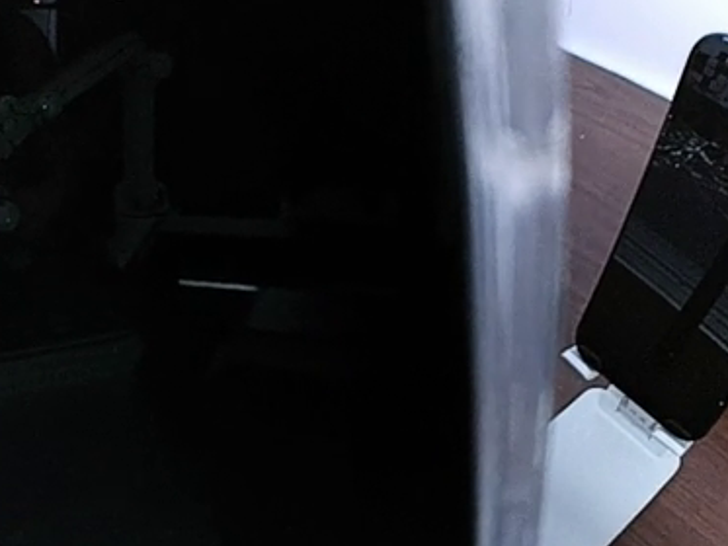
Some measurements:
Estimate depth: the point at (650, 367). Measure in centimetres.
Around 24.1cm.
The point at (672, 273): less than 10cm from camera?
no
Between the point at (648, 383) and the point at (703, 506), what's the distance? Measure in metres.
approx 0.109m
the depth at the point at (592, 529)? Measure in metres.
Its depth is about 0.284m.
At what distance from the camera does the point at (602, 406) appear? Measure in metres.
About 0.331m from the camera.
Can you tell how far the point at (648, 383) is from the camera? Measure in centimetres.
Maybe 24.4cm.
